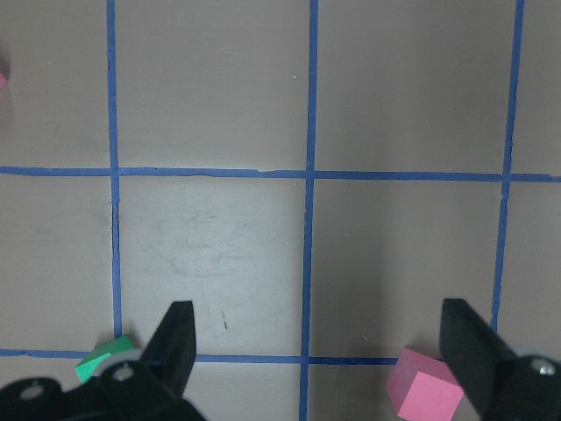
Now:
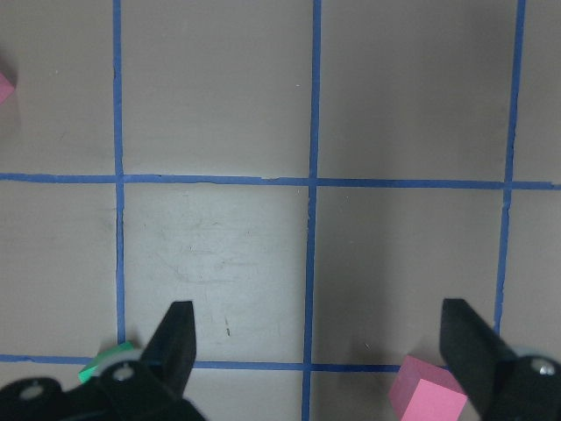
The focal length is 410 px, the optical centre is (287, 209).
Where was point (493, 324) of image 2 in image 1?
[490, 319]
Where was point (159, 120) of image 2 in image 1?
[155, 112]
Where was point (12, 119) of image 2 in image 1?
[5, 112]
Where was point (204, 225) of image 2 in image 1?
[201, 219]
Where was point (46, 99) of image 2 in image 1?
[39, 91]
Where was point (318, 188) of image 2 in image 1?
[315, 180]
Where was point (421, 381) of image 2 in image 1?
[418, 373]
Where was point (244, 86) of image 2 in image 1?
[241, 77]
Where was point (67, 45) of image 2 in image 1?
[60, 36]
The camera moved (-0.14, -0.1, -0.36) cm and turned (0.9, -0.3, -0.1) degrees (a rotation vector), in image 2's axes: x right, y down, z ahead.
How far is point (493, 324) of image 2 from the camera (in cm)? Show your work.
In image 1: (490, 319)
Lens distortion: small
Corrected for the turn = (490, 319) rotated by (-0.9, 0.3, 0.1) degrees = (493, 327)
Disparity in y = 327 - 324 = 3 px, too small to triangulate
Estimated depth: about 52.1 cm
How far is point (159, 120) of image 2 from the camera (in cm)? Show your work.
In image 1: (155, 112)
Lens distortion: small
Corrected for the turn = (155, 112) rotated by (-0.9, 0.3, 0.1) degrees = (158, 119)
Disparity in x = 158 - 159 = -1 px, too small to triangulate
Estimated depth: about 50.0 cm
